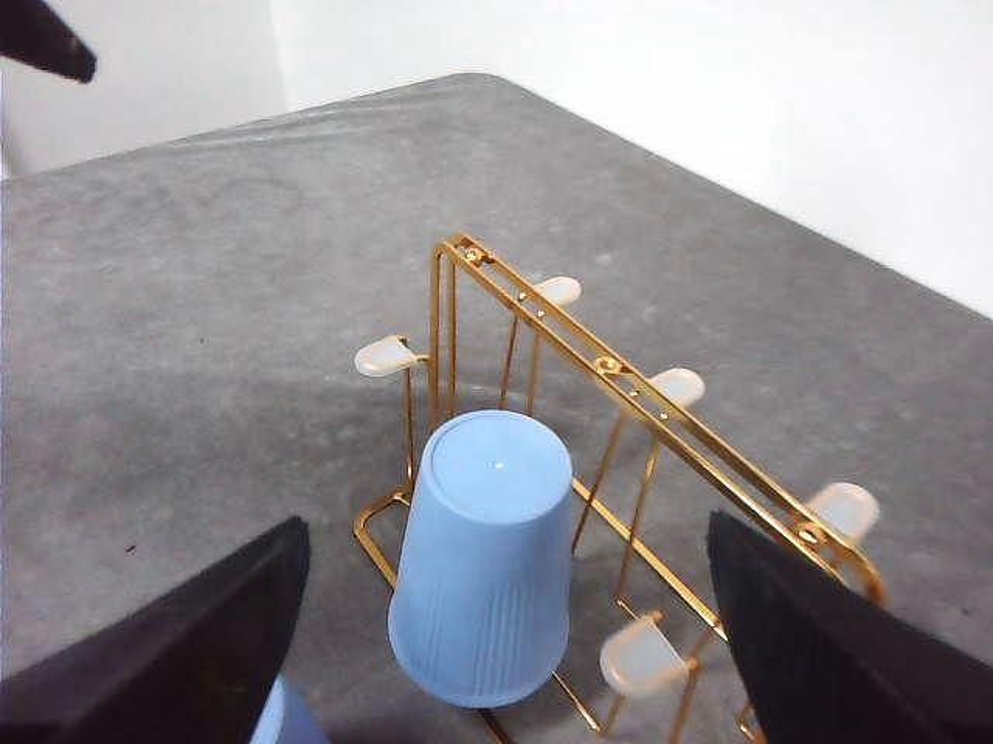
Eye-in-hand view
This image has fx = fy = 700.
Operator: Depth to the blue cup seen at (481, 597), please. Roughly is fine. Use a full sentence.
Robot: The distance from the camera to the blue cup seen at (481, 597) is 26 cm.
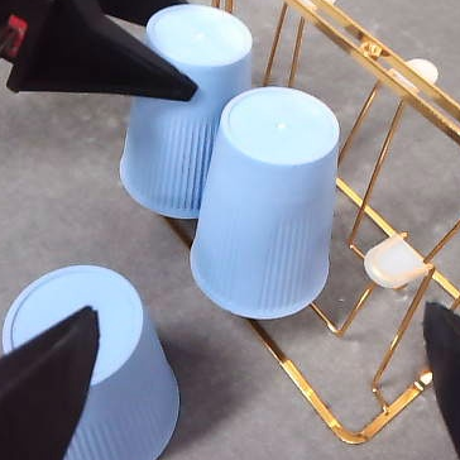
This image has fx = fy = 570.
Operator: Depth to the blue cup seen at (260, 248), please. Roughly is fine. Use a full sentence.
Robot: The distance from the camera to the blue cup seen at (260, 248) is 28 cm.
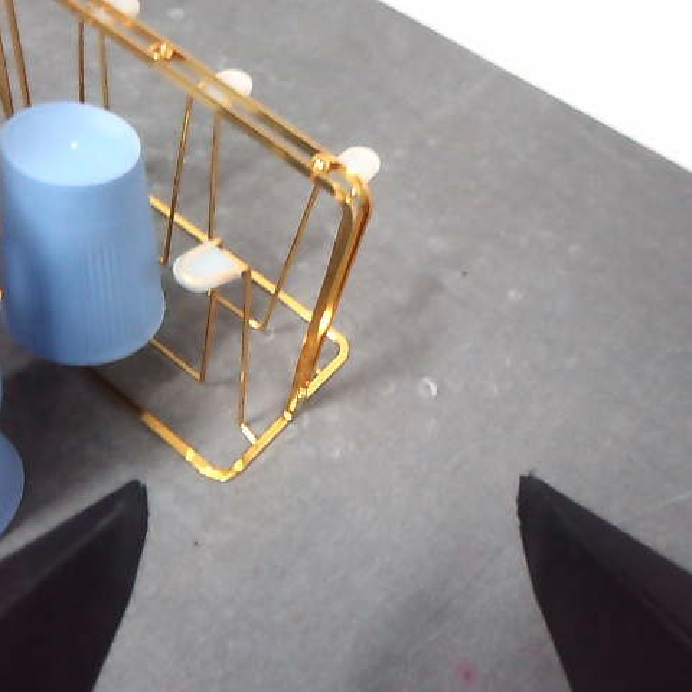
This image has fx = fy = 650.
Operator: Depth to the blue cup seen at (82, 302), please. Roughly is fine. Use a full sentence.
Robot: The distance from the camera to the blue cup seen at (82, 302) is 30 cm.
